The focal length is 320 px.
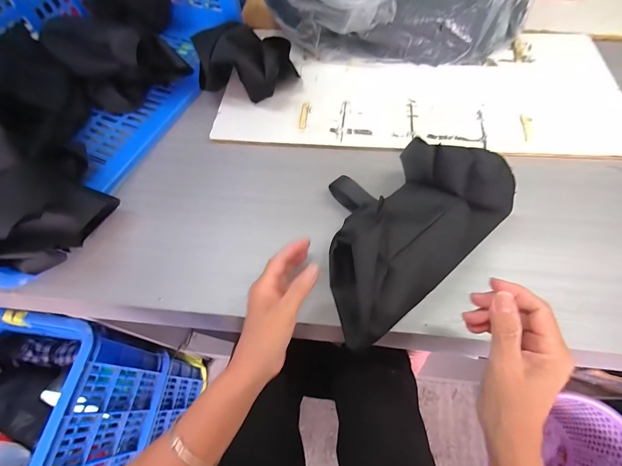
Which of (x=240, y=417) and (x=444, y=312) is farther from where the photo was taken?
(x=444, y=312)

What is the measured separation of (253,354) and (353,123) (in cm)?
39.8

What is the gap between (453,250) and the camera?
1.224 ft

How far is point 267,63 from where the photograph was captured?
1.643 feet

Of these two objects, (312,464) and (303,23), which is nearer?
(303,23)

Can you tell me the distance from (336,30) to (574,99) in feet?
1.396

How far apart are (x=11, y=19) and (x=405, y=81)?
2.283 feet

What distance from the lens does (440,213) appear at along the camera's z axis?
380 mm

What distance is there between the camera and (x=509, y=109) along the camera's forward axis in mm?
537

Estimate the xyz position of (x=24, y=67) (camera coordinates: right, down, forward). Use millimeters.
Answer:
(-445, -257, 492)

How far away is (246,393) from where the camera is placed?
1.019ft

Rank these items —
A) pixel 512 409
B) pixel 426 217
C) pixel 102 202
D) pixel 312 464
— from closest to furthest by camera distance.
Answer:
pixel 512 409, pixel 426 217, pixel 102 202, pixel 312 464

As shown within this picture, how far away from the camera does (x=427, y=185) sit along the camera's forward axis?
1.362 ft

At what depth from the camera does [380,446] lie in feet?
1.468

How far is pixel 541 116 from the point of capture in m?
0.524

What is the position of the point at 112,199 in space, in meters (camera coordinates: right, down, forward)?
(-0.278, -0.047, 0.444)

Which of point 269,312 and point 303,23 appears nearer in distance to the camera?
point 269,312

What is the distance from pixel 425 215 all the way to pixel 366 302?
0.131m

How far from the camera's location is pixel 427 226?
1.225 feet

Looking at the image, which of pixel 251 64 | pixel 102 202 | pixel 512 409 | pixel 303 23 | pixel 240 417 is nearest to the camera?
pixel 512 409

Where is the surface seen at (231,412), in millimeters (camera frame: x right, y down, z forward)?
(-77, 175, 308)

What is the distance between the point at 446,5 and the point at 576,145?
32.0 cm

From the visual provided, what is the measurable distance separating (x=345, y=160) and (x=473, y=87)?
291mm
